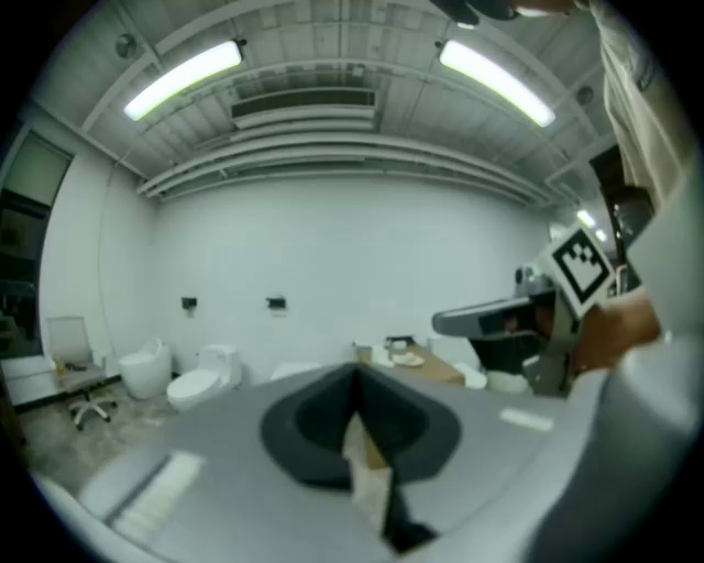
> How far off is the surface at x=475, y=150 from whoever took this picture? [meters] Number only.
1.41
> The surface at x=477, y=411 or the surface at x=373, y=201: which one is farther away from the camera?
surface at x=373, y=201
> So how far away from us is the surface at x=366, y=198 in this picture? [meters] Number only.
1.67
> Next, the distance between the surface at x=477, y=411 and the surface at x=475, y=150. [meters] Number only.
2.59
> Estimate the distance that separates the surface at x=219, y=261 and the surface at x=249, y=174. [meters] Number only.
1.05
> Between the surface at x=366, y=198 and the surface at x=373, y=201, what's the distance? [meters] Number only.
0.08
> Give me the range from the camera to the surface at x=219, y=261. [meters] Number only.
1.51
